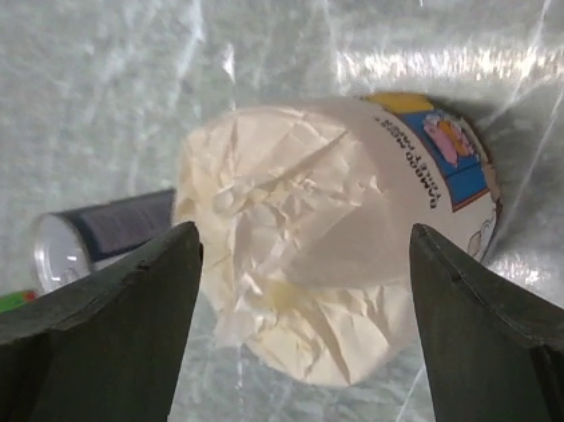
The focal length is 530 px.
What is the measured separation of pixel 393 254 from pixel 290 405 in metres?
0.251

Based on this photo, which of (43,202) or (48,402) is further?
(43,202)

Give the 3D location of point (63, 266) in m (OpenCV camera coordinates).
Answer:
(-0.138, 0.034, 0.345)

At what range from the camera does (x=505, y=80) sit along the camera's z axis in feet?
0.803

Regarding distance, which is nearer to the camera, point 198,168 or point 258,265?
point 258,265

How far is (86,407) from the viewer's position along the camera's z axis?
8.4 cm

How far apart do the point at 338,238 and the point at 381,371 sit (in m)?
0.185

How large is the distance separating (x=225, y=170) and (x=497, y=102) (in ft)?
0.470

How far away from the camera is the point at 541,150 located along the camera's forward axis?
24.1 centimetres

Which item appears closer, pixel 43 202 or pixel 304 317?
pixel 304 317

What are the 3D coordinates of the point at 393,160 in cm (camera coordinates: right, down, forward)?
(4.0, -1.8, 18.5)

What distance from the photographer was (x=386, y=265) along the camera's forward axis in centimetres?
17.7

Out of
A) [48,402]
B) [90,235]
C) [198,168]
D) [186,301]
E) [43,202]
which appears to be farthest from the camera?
[43,202]

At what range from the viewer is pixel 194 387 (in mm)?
466

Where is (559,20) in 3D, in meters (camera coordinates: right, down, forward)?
(0.126, -0.086, 0.223)

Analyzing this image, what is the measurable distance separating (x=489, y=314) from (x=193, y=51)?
13.60 inches

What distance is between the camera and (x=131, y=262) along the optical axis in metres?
0.114

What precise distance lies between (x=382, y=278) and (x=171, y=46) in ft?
0.953

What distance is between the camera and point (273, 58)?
337 mm

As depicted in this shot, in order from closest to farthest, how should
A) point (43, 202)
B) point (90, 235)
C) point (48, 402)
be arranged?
point (48, 402) < point (90, 235) < point (43, 202)

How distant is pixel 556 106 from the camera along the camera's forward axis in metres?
0.232

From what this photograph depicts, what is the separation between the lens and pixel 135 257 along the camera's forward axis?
0.391ft

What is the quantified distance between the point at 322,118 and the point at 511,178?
0.119m
